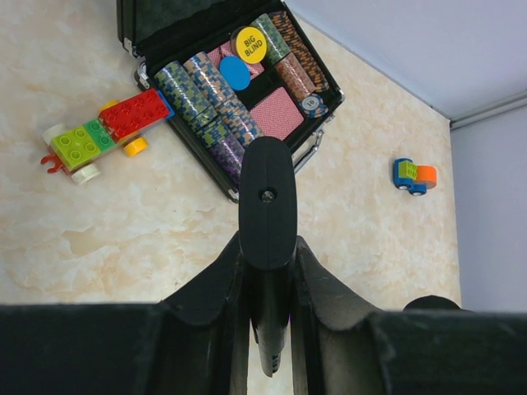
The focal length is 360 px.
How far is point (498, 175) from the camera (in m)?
0.855
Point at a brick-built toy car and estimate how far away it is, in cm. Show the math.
Pixel: (77, 144)
Endpoints: (52, 162), (168, 104)
Size in pixels = √((168 − 52)² + (162 − 104)²) = 130 px
Real size ≈ 13.0 cm
Distance = focal length × real size / size in pixels = 360 × 13.0 / 130 = 36.0 cm
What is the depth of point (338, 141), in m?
0.648
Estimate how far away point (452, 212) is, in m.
0.844
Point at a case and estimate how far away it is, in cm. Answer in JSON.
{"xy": [170, 29], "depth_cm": 43.0}
